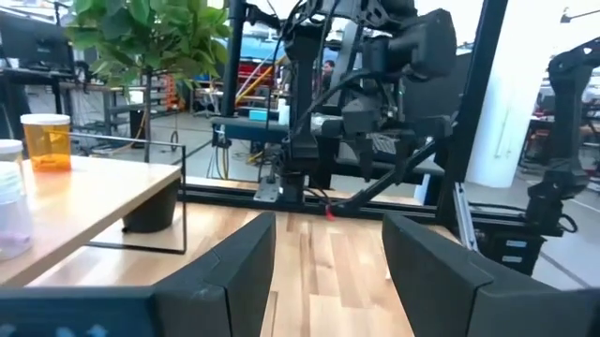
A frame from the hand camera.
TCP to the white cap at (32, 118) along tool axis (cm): 25.8
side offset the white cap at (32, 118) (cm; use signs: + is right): -33.2
